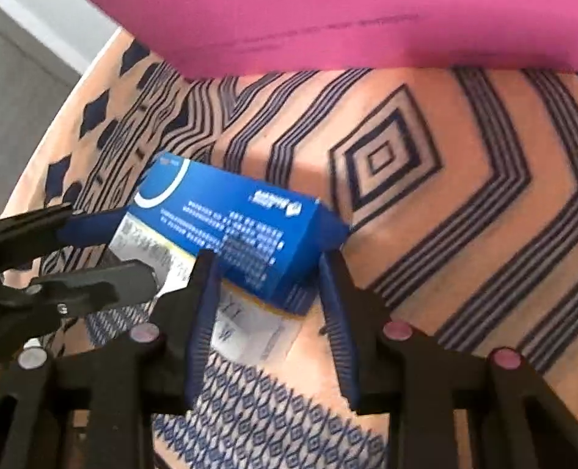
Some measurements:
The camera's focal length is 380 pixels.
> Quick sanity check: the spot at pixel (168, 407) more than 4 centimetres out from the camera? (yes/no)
yes
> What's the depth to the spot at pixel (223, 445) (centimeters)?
12.9 centimetres
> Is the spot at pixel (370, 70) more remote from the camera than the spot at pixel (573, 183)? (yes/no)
yes
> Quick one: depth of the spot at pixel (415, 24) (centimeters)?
12.2 centimetres
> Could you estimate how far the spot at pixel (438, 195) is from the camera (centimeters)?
12.4 centimetres
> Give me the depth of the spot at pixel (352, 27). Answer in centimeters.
13.8 centimetres
